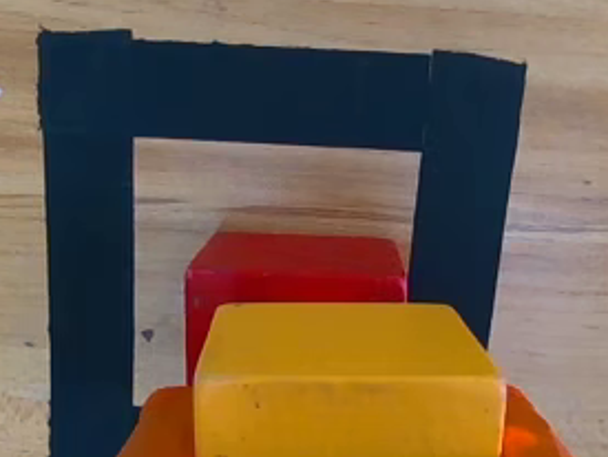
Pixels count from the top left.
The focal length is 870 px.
Between the yellow cube at (346, 444) and the red cube at (295, 272), the one more in the foreground is the yellow cube.
Point (246, 363) is at a depth of 116 mm.
The vector from point (182, 305) to the yellow cube at (346, 444) has a length of 92 mm.
In camera coordinates, point (600, 151) has a depth of 190 mm.
